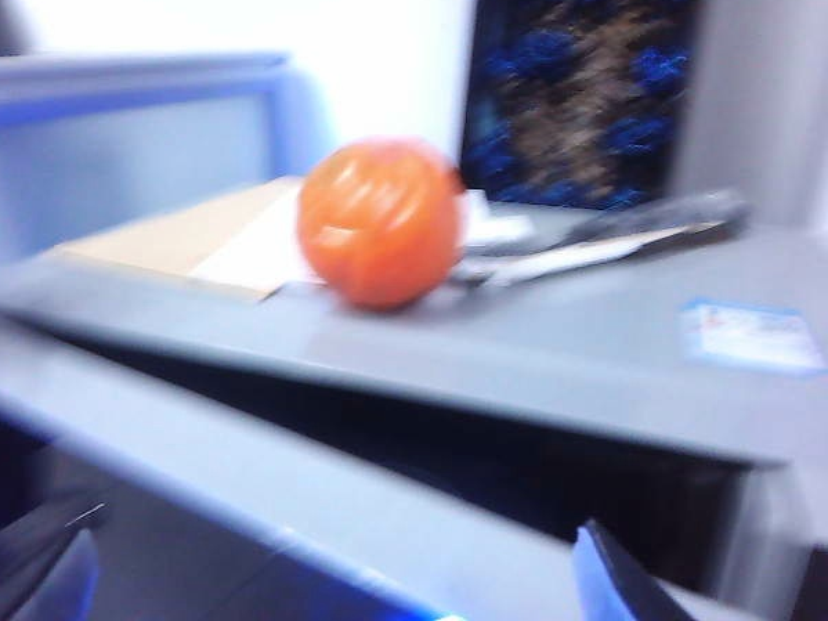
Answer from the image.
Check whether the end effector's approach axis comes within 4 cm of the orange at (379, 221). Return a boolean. true
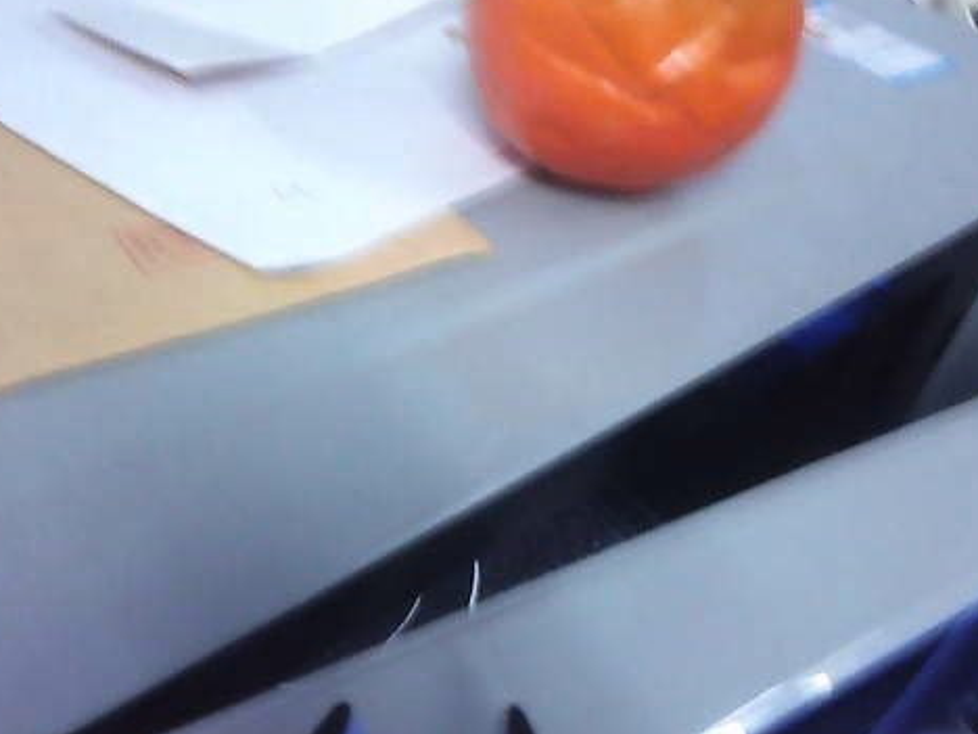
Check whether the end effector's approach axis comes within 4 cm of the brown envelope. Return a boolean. false
